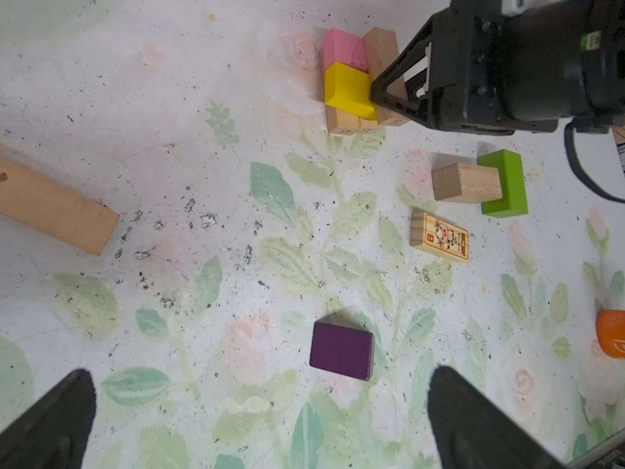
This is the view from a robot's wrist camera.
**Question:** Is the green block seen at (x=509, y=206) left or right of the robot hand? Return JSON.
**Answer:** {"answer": "right"}

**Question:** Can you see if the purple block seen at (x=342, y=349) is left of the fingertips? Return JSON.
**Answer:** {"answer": false}

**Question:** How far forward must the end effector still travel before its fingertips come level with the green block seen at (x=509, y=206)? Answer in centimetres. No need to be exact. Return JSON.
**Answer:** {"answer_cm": 24}

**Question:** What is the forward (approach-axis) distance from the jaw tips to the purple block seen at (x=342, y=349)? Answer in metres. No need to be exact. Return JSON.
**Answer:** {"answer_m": 0.11}

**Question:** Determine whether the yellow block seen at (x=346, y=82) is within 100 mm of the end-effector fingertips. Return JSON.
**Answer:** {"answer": false}

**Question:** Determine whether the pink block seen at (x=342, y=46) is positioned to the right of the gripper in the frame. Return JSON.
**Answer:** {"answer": true}

